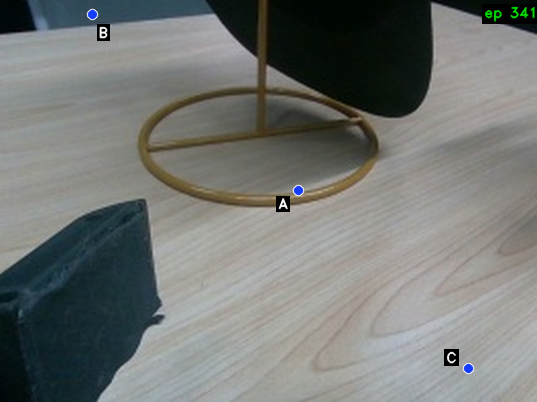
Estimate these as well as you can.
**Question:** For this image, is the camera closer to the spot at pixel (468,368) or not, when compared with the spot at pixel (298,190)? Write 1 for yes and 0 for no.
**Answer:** 1

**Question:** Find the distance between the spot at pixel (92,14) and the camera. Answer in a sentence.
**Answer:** In this image, the depth of the spot at pixel (92,14) is roughly 165.0 cm.

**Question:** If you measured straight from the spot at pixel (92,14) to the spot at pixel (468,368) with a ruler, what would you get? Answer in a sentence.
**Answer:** From the spot at pixel (92,14) to the spot at pixel (468,368) it is 179.5 cm.

